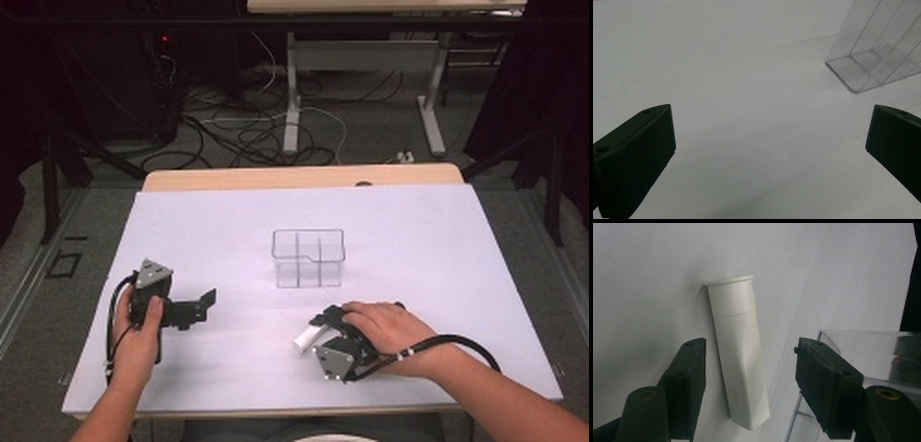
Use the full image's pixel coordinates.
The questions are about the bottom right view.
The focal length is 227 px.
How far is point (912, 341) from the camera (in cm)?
16.6
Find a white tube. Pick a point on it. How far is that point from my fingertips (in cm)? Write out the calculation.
Where the fingertips would meet: at (749, 356), depth ≈ 11.2 cm
White tube: at (738, 347), depth ≈ 12.1 cm
Forward = object depth - fingertip depth = 12.1 - 11.2 = 0.9 cm
Right of the fingertips ≈ -0.5 cm
Down from the fingertips ≈ -0.4 cm
Straight-line distance = √(forward² + right² + down²) = √(0.9² + (-0.5)² + (-0.4)²) = 1.1 cm
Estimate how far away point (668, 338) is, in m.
0.115
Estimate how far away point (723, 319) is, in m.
0.118
